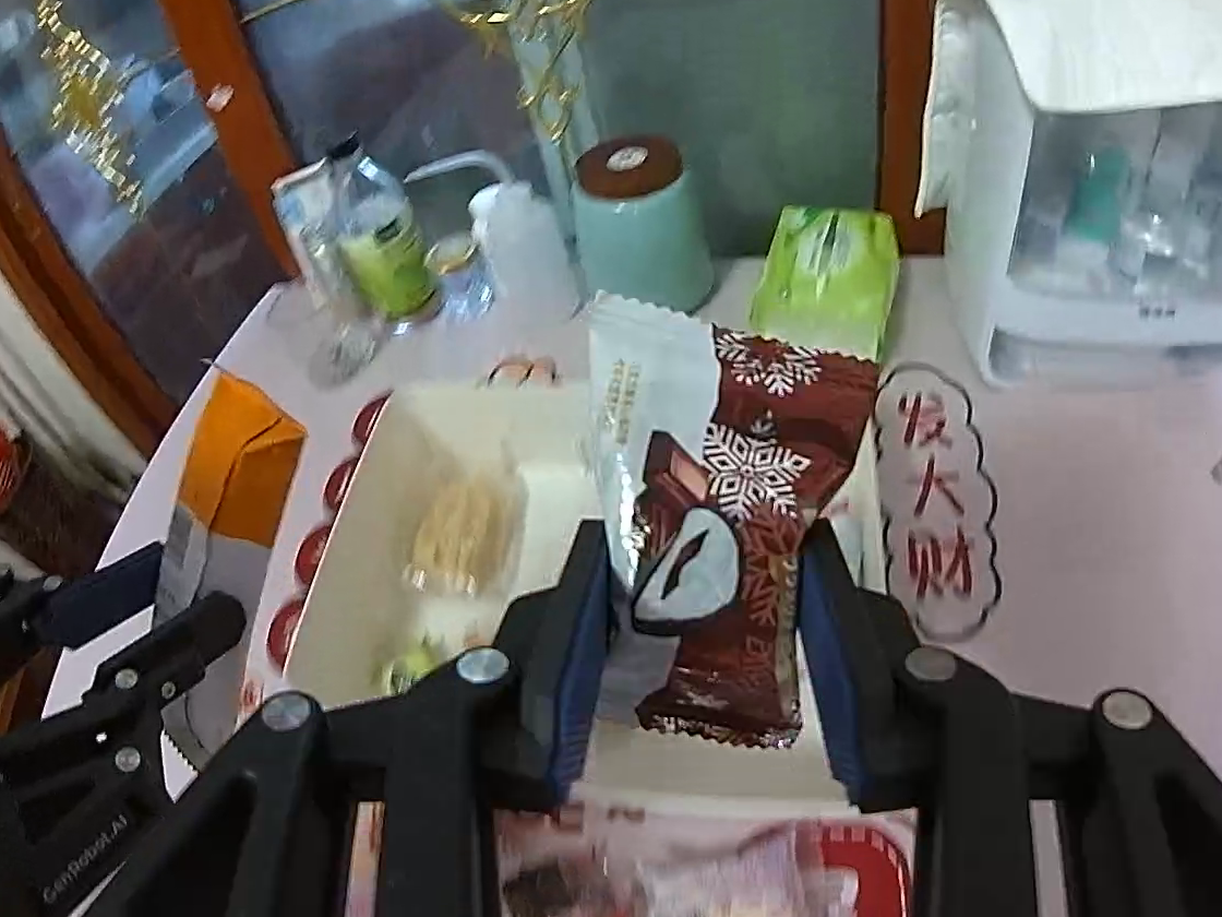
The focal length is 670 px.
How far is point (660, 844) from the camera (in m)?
0.292
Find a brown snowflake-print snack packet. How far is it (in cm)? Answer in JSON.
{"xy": [734, 520], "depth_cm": 11.3}
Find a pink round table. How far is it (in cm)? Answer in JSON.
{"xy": [1138, 574], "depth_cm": 35.9}
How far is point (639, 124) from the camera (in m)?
0.578
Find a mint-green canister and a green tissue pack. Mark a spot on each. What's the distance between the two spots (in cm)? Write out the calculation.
Mint-green canister: pixel (642, 230), depth ~ 50.8 cm
Green tissue pack: pixel (827, 274), depth ~ 48.4 cm
Offset in the image plane ~ 14.4 cm
Depth offset = 50.8 - 48.4 = 2.4 cm
Straight-line distance = sqrt(offset in the image plane**2 + depth offset**2) = sqrt(14.4**2 + 2.4**2) = 14.6 cm
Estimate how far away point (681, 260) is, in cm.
54.1
